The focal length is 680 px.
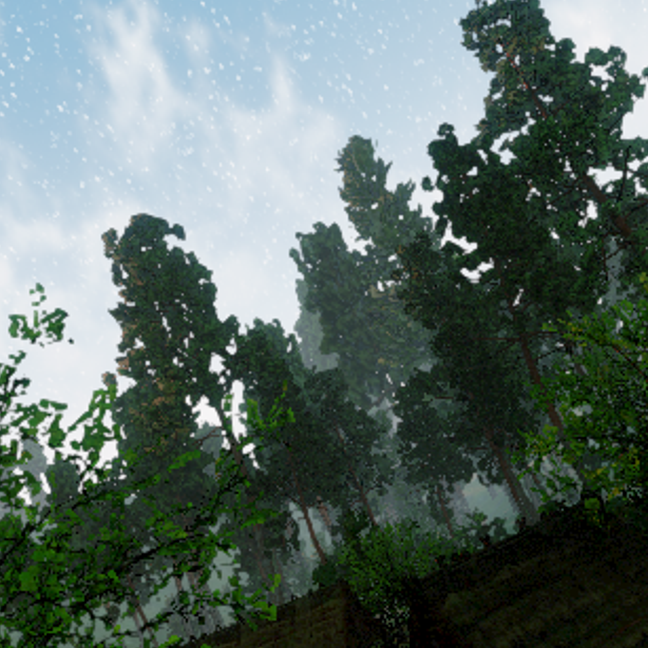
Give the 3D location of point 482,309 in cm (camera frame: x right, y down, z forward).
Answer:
(1640, -112, 7015)

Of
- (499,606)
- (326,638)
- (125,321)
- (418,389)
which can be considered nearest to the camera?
(499,606)

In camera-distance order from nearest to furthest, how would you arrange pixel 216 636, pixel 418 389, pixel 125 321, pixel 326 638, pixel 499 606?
pixel 499 606 < pixel 326 638 < pixel 216 636 < pixel 418 389 < pixel 125 321

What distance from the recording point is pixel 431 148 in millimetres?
74819

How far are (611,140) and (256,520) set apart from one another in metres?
66.2

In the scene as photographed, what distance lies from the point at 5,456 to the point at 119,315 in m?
72.9

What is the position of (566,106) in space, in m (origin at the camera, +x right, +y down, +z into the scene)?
(25.67, -22.27, 74.45)

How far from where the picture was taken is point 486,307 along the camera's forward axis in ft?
234

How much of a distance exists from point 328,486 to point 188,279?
28367 millimetres

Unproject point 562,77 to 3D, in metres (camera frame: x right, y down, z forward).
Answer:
(24.28, -24.39, 72.09)

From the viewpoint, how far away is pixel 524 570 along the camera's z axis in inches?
829

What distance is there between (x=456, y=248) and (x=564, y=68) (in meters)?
20.6

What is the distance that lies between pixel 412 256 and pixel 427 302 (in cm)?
553

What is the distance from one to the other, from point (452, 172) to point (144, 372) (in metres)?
40.9

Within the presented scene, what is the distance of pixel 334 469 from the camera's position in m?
75.7

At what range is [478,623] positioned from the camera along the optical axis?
1922 centimetres

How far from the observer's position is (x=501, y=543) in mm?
22424

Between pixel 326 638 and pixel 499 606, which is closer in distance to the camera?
pixel 499 606

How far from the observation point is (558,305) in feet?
210

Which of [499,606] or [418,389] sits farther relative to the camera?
[418,389]

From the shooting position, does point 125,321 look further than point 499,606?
Yes

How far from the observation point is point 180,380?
72.8 meters

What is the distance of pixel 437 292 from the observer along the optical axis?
74.7 meters
